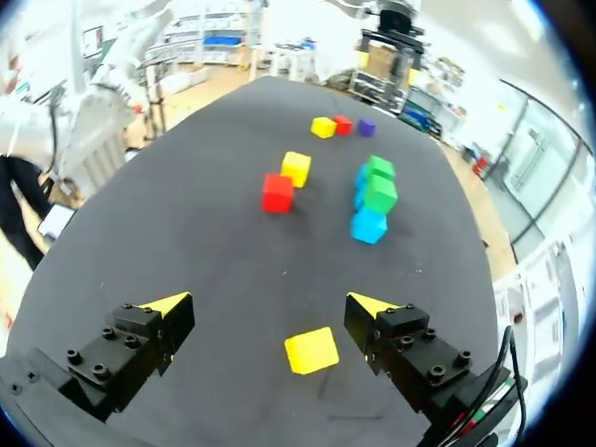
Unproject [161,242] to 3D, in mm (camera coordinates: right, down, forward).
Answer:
(-136, 20, 179)

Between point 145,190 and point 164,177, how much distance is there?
0.104ft

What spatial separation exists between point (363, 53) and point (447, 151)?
2276 mm

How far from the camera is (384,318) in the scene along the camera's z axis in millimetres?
69

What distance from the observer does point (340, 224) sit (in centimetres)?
24.8

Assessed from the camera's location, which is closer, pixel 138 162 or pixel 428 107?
pixel 138 162

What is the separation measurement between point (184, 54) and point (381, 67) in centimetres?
422.0

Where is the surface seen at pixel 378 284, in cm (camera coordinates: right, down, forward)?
(8.8, 6.5, 20.9)

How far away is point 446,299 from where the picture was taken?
0.215 metres

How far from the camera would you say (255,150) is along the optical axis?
302 mm

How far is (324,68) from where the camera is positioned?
3191 mm

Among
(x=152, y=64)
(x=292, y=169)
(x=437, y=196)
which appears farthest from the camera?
(x=152, y=64)

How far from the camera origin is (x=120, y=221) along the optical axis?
0.177 m

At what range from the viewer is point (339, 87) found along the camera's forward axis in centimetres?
338.1

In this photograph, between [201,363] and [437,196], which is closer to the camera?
[201,363]

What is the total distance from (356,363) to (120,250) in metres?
0.255

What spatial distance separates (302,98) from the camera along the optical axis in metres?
0.502

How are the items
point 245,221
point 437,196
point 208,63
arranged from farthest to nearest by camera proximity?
point 208,63, point 437,196, point 245,221

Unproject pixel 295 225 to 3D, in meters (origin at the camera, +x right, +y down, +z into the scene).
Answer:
(-0.003, 0.003, 0.232)

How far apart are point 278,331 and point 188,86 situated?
3497mm

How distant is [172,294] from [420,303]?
0.857ft

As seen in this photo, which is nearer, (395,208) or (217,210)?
(217,210)

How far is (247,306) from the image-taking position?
167 millimetres
